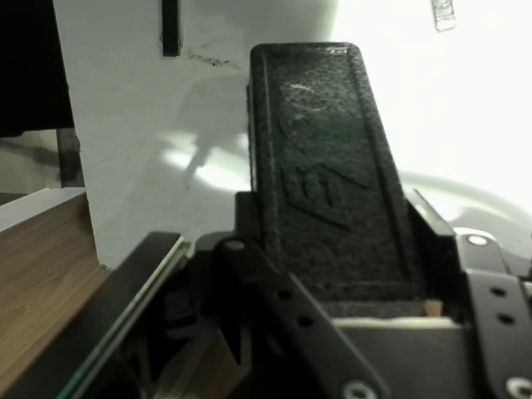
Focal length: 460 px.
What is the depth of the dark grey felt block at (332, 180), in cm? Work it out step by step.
True size ≈ 5.0 cm
Opposite edges: (255, 200), (394, 164)
Size in the image = sqrt((394 - 255)^2 + (200 - 164)^2) = 144 px
Depth = focal length * true size / size in the image = 460 * 5.0 / 144 = 16.0 cm
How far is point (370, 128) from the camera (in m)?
0.17
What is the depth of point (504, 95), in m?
0.23
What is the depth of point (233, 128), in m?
0.27
